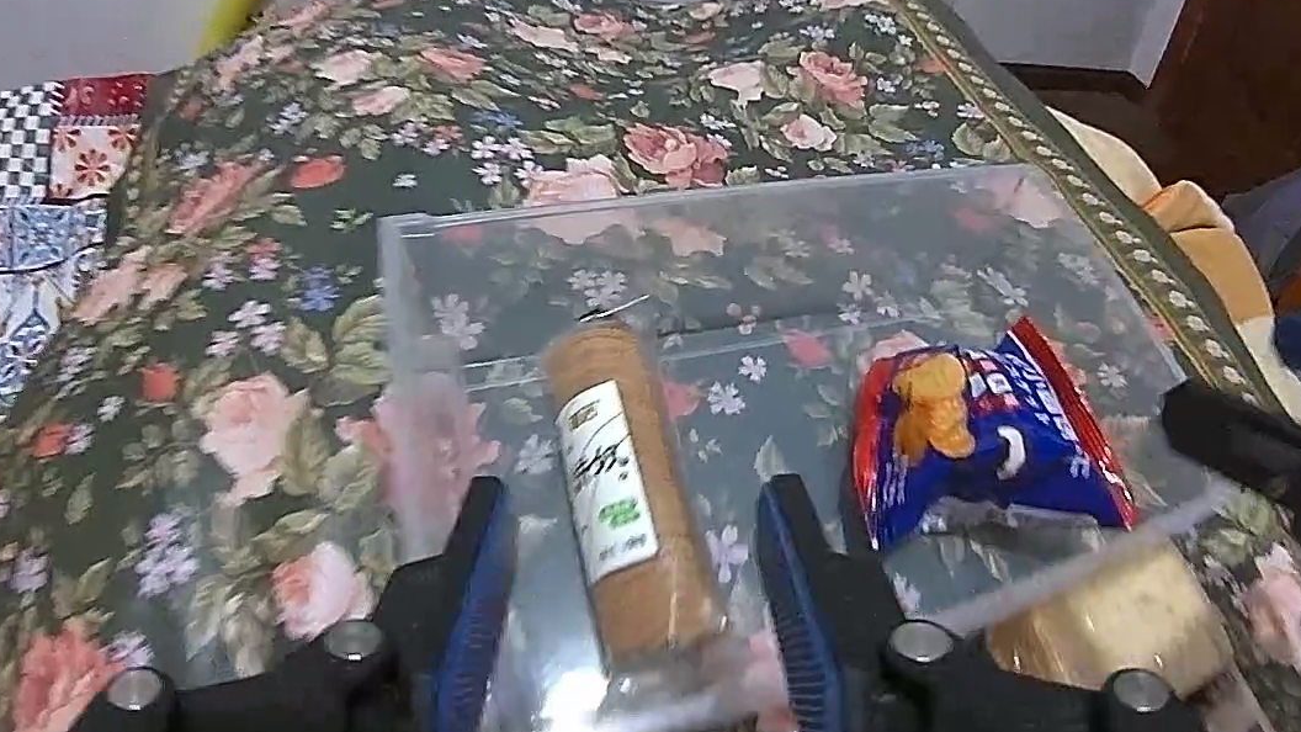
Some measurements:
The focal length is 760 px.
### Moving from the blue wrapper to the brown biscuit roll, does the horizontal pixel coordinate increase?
no

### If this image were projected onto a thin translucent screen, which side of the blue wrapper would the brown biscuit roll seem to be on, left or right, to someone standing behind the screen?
right

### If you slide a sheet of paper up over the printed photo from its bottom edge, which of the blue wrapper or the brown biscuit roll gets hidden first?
the brown biscuit roll

